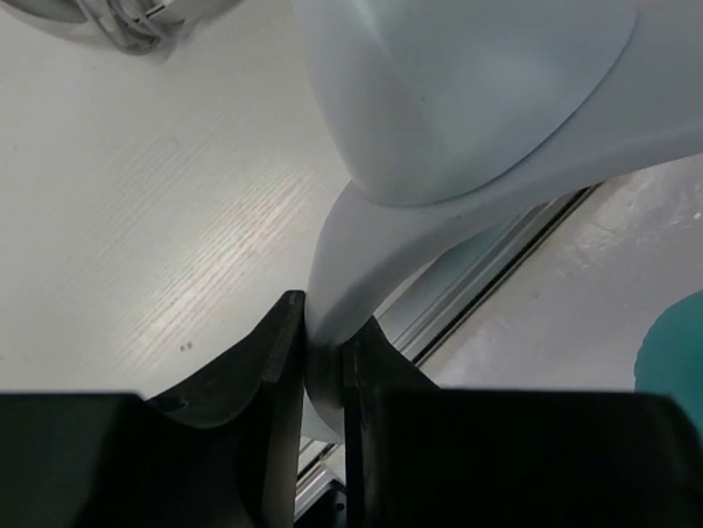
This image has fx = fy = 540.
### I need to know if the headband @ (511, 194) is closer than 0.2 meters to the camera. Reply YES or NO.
YES.

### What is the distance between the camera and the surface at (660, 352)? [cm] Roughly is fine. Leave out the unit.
18

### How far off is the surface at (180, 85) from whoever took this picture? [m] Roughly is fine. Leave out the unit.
0.36

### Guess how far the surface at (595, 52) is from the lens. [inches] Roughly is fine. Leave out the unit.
3

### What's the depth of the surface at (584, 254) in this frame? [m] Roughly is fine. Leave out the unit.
0.36

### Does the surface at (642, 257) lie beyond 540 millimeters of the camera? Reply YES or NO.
NO.

